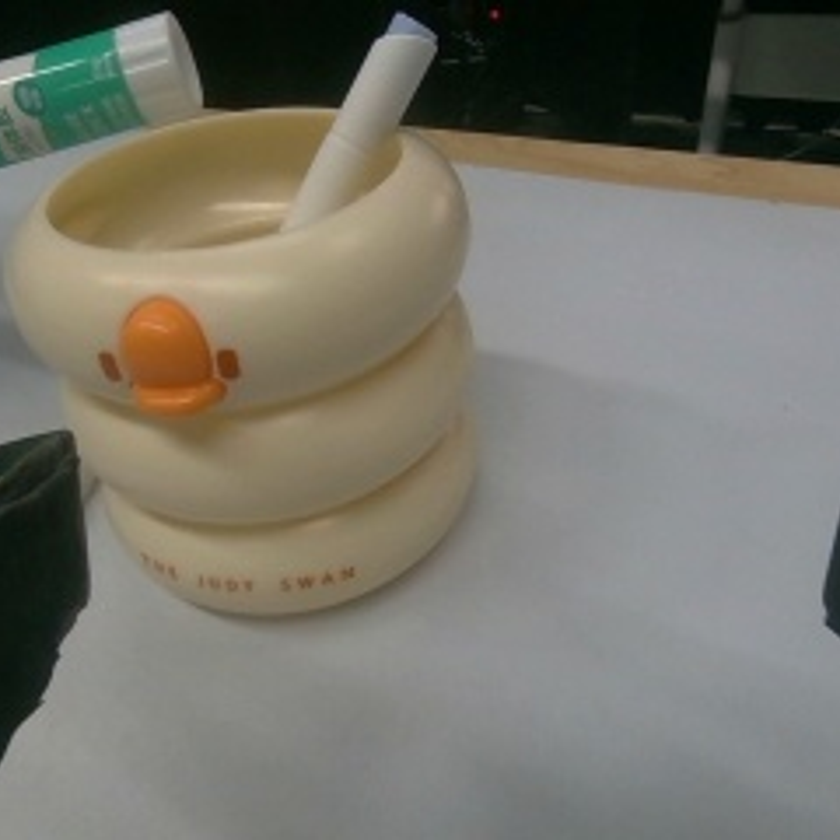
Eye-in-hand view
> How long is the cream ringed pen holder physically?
Somewhere around 12.7 centimetres.
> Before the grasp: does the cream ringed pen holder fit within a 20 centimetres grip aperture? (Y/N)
Y
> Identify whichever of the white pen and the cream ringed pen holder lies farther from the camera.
The farther one is the white pen.
